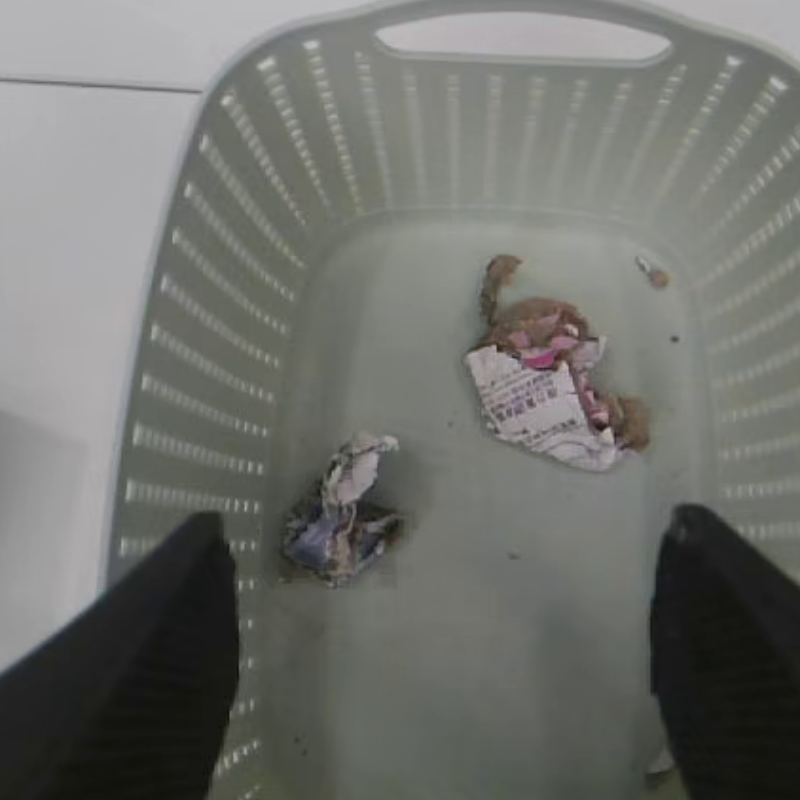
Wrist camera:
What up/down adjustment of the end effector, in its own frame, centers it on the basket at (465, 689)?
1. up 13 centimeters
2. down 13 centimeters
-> 2.
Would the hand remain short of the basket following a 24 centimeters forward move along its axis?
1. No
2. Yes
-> 1.
